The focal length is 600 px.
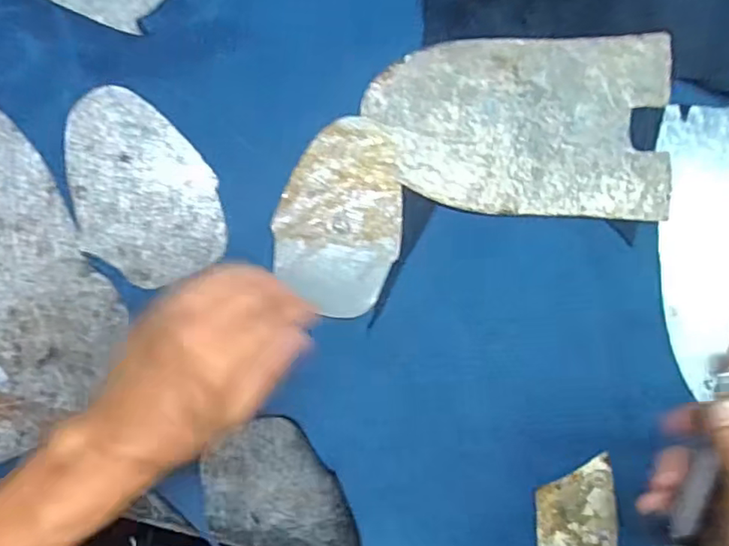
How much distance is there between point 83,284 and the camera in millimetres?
425

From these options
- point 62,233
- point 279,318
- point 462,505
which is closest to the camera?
point 279,318

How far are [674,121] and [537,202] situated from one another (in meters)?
0.145

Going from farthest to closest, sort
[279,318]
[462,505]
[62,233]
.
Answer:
[462,505] → [62,233] → [279,318]

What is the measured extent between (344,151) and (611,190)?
0.217m

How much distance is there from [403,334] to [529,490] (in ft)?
0.525

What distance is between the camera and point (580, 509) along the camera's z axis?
48.8 centimetres

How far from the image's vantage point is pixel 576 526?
48.7 centimetres

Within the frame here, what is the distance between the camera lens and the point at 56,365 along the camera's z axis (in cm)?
42.2

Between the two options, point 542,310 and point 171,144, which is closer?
point 171,144

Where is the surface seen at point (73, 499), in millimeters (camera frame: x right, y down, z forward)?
(-148, 116, 299)

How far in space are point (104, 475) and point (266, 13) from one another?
0.344m

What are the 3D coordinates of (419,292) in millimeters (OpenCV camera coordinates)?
(42, 15, 468)

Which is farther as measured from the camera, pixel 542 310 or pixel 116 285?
pixel 542 310

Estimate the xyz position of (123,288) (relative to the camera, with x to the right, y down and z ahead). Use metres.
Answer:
(-0.176, 0.011, 0.430)

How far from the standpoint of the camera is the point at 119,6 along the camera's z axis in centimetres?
43.2

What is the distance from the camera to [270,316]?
0.344 metres

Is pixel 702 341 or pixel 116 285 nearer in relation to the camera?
pixel 116 285

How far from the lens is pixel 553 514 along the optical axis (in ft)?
1.590

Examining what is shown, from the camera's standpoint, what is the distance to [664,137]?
1.705ft

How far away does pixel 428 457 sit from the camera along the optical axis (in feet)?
1.508

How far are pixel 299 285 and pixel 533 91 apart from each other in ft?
0.790

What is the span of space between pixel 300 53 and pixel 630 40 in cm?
26.6
